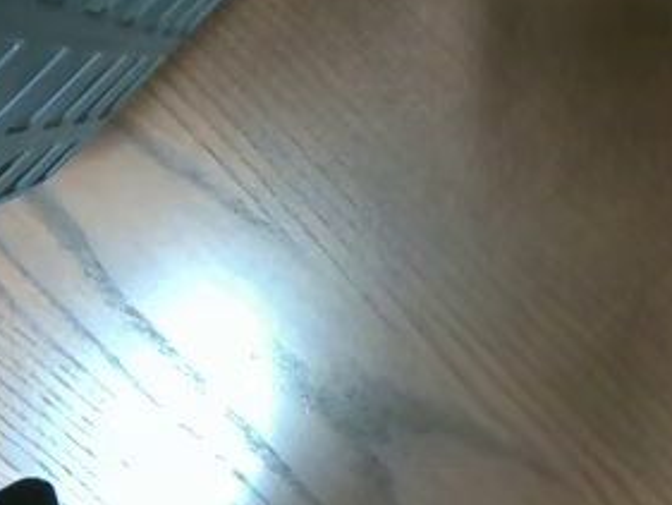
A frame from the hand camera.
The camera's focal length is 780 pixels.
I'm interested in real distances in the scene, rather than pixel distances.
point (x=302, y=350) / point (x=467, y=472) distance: 9 centimeters
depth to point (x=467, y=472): 32 centimeters
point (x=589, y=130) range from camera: 29 centimeters
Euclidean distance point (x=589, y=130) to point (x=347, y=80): 10 centimeters
